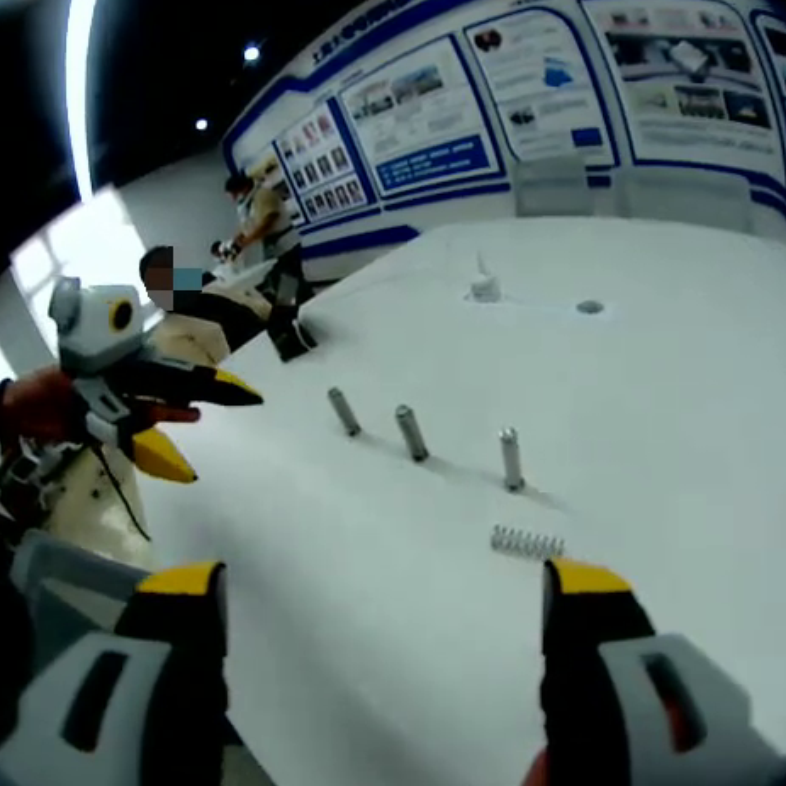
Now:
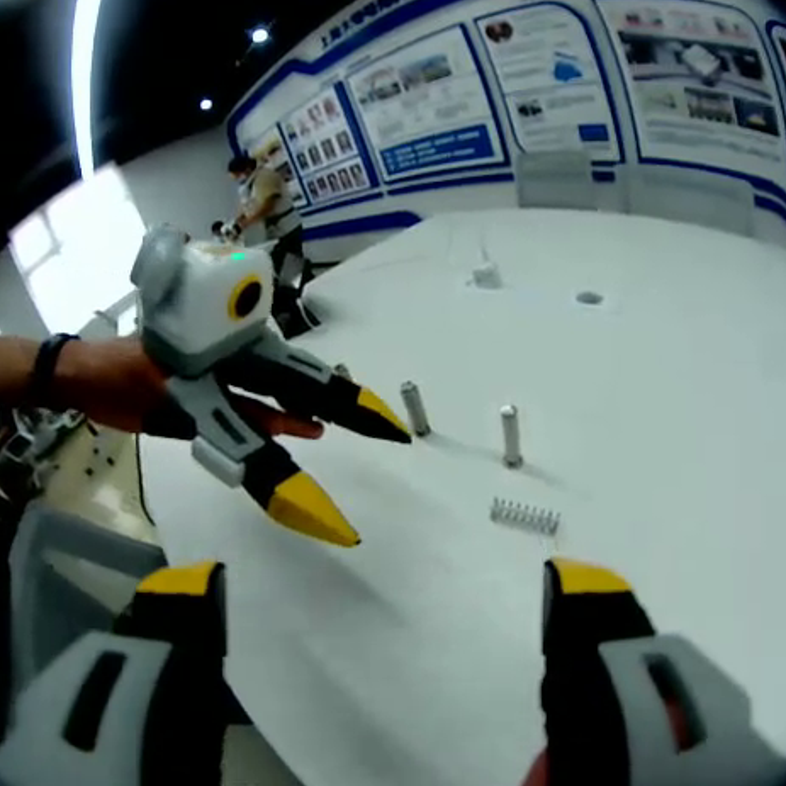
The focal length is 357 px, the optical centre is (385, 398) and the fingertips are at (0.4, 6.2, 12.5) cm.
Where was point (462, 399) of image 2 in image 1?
[461, 421]
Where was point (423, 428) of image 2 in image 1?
[421, 453]
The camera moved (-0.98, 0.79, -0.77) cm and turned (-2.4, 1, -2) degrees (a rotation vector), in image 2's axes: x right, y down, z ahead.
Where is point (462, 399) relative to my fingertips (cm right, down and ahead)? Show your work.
Match in image 1: (461, 421)
Lens distortion: small
Corrected for the turn = (461, 421) rotated by (2.4, -1, 2) degrees = (454, 408)
Parallax in y = 408 - 399 = 9 px, too small to triangulate
Depth ~ 35.7 cm
Right of the camera = (x - centre x) * depth / focal length = (462 - 385) * 35.7 / 357 = 7.7 cm
Down from the camera = (y - centre y) * depth / focal length = (399 - 398) * 35.7 / 357 = 0.1 cm
From the fingertips = (right, down, depth) - fingertips = (7.7, 0.1, 35.7) - (0.4, 6.2, 12.5) = (7.3, -6.1, 23.2) cm
If I closed now, would that point be between the fingertips? no
